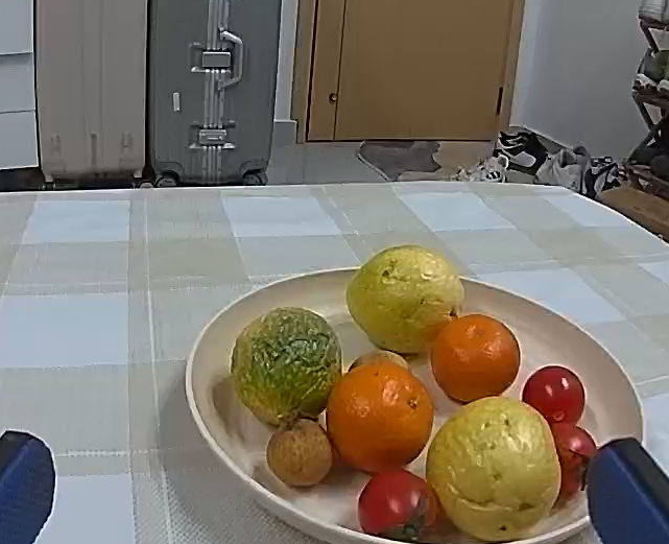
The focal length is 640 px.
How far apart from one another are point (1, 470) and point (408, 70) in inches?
93.02

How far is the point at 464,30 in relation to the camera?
7.509 ft

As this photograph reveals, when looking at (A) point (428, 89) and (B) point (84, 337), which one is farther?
(A) point (428, 89)

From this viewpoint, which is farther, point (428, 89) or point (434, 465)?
point (428, 89)

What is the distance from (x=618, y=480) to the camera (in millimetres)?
98

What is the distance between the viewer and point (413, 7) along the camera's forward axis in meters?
2.185

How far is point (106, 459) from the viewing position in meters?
0.237

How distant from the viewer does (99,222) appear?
0.439m

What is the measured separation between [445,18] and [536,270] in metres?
2.050

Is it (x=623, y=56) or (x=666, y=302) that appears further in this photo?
(x=623, y=56)

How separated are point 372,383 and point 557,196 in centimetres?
43.3

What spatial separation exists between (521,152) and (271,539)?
2.147 metres

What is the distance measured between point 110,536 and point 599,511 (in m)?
0.168

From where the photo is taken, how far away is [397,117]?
2.374 meters

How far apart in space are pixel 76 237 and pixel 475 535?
330mm

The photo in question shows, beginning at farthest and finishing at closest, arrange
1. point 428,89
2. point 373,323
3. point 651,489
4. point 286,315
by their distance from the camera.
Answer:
1. point 428,89
2. point 373,323
3. point 286,315
4. point 651,489

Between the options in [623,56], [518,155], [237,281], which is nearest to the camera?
[237,281]

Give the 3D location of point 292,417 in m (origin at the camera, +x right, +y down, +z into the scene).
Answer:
(-0.016, 0.055, 0.240)

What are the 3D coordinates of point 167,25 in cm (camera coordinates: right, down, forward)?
(-42.2, -62.4, 150.6)

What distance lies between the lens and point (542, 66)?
7.667 feet

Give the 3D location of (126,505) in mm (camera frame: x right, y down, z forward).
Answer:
(-76, 86, 216)

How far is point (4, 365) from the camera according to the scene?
0.279 m

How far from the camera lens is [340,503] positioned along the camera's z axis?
22.7cm
